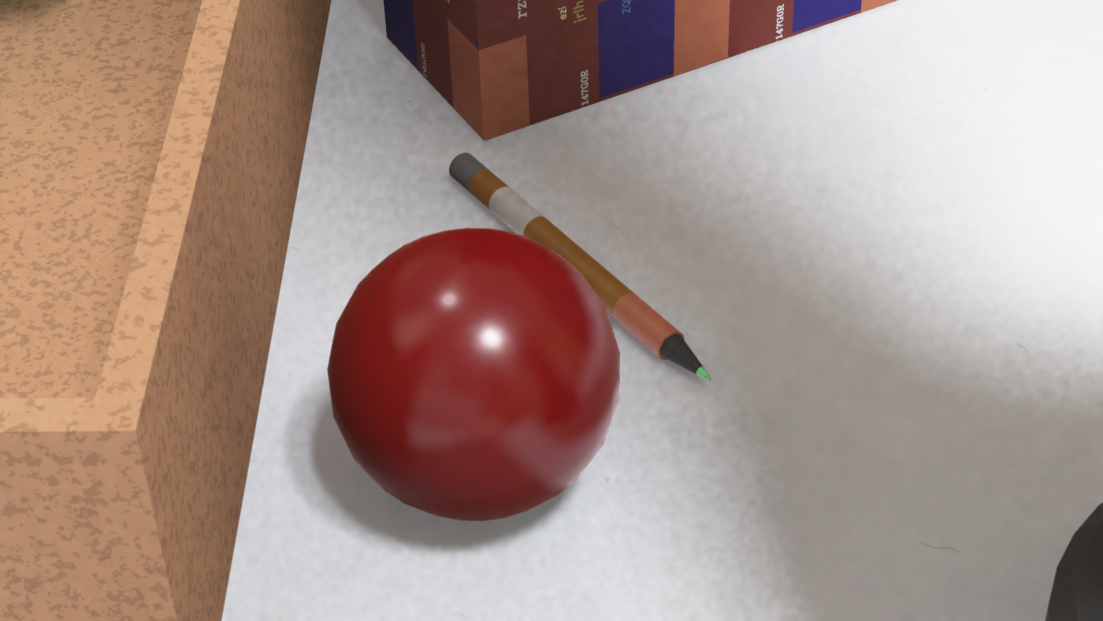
which of the pen located at (595, 273) and the surface at (471, 239) does the camera see from farther away
1: the surface at (471, 239) 2: the pen located at (595, 273)
2
which of the surface at (585, 273) and the ball located at (474, 373) does the camera see from farther away
1: the ball located at (474, 373) 2: the surface at (585, 273)
2
which of the surface at (183, 239) and the surface at (744, 434) does the camera see from farther away
1: the surface at (183, 239) 2: the surface at (744, 434)
2
what's the real distance the pen located at (595, 273) to the ball located at (474, 373)
1: 9.1 cm 2: 4.9 cm 3: 2.7 cm
1
Could you tell me how far apart the surface at (183, 239) and the surface at (744, 434) really are?
1: 7.1 cm 2: 12.9 cm
2
Guess how far the surface at (778, 531) is from the lens.
1: 40.0 cm 2: 4.4 cm 3: 19.1 cm 4: 9.1 cm
1
